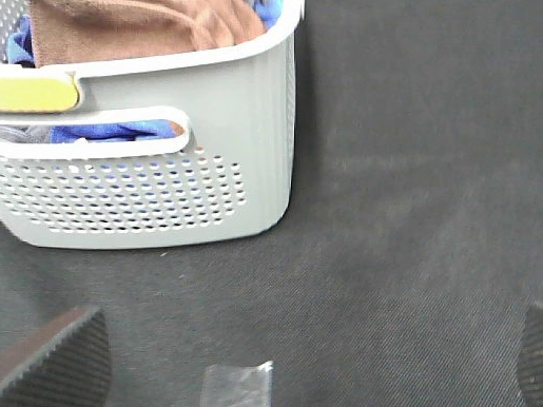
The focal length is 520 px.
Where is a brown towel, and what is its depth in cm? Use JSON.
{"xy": [139, 12], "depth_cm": 42.1}
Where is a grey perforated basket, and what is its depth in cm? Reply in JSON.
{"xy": [150, 181], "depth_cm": 35.2}
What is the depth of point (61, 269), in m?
0.416
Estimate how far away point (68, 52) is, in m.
0.434
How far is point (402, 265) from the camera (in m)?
0.417
